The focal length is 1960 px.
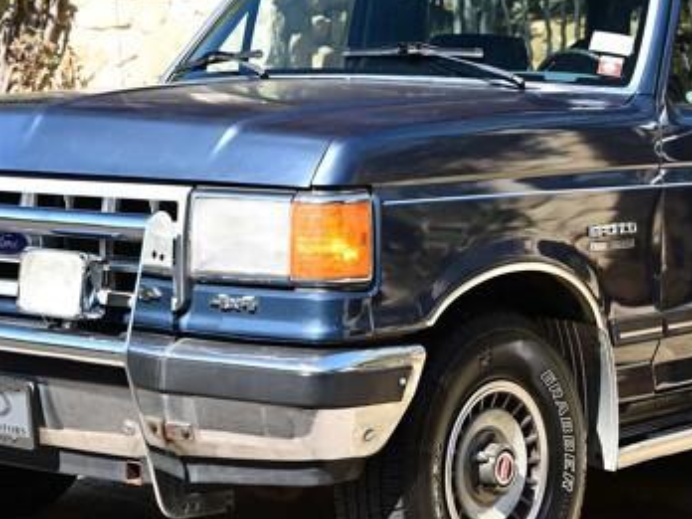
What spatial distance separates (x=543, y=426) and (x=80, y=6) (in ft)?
22.0

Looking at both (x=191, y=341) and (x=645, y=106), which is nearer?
(x=191, y=341)

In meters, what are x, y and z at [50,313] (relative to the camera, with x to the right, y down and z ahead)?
(-0.74, 0.13, 4.91)

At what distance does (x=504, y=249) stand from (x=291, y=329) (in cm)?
67

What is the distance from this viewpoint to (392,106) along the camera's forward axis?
5080 mm

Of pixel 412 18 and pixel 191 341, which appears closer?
pixel 191 341

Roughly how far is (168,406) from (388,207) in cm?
71

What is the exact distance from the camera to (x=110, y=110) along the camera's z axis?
16.7ft

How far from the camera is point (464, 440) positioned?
5.01 meters

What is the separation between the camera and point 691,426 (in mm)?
5811

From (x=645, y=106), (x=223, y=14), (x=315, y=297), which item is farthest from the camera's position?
(x=223, y=14)

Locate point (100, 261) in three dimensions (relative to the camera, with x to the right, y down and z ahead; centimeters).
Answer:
(-61, 0, 487)

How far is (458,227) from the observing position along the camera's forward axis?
486cm

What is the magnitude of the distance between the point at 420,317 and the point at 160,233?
656 millimetres

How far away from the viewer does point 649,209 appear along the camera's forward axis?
553 cm

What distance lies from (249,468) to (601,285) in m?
1.17

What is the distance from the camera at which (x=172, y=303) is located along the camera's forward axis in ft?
15.5

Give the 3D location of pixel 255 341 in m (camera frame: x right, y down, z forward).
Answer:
(-0.21, 0.19, 4.64)

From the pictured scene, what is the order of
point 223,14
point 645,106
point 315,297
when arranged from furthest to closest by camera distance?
point 223,14, point 645,106, point 315,297

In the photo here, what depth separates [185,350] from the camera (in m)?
4.66

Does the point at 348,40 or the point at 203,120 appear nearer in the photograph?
the point at 203,120

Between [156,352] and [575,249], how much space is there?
1227mm

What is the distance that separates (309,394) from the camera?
4.52 meters
